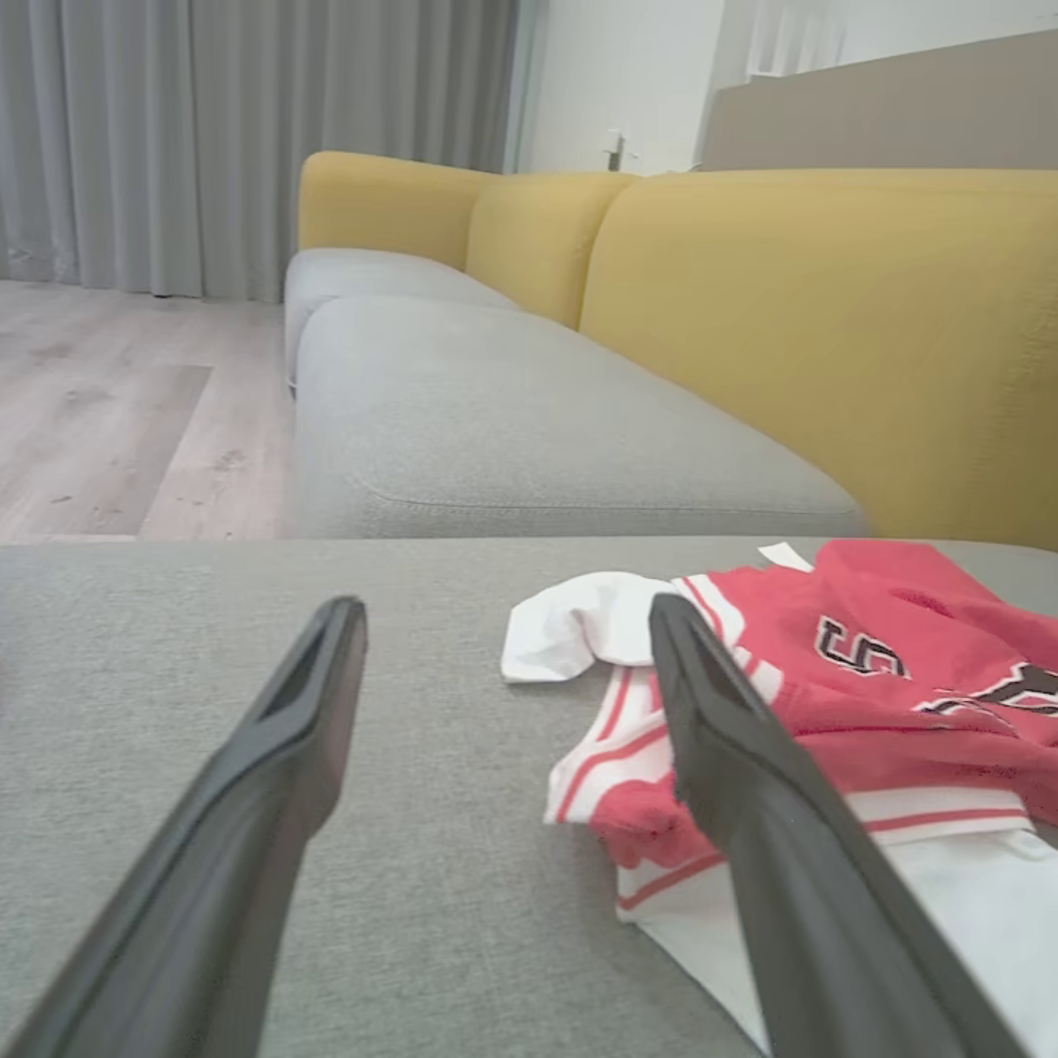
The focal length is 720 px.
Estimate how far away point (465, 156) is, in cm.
330.9
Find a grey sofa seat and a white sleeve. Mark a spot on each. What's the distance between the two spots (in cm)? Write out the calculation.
Grey sofa seat: at (479, 428), depth: about 68.8 cm
White sleeve: at (578, 622), depth: about 28.7 cm
Offset across the image: about 16.1 cm
Depth offset = 68.8 - 28.7 = 40.1 cm
Total distance = sqrt(offset across the image^2 + depth offset^2) = sqrt(16.1^2 + 40.1^2) = 43.2 cm
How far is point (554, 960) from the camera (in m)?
0.19
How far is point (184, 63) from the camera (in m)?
2.86
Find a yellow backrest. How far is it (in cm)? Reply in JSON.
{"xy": [955, 325], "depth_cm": 69.4}
